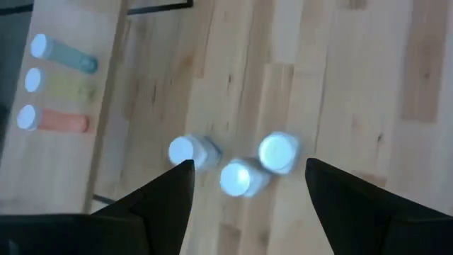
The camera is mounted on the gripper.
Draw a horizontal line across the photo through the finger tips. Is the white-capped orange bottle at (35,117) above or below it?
above

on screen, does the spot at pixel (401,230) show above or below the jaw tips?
below

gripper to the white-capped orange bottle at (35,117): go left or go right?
left

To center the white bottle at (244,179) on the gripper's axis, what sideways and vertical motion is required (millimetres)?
right by 8 mm, down by 92 mm

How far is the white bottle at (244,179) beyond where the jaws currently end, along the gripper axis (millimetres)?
approx. 138 mm

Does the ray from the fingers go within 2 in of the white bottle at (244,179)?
no

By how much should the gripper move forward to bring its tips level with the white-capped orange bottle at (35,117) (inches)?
approx. 5.0 in

